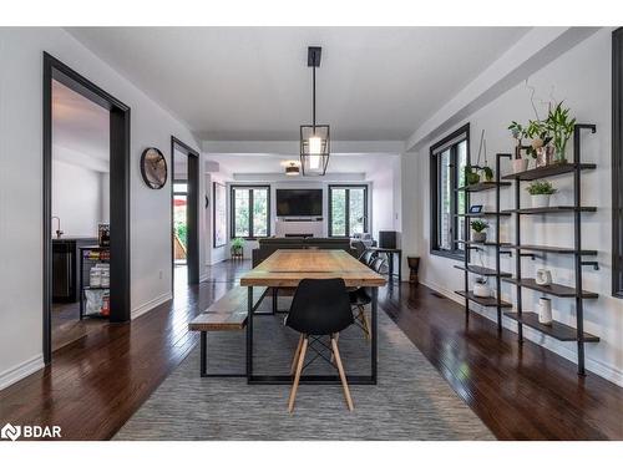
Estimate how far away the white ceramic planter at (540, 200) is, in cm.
283.0
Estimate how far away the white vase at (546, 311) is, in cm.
275.4
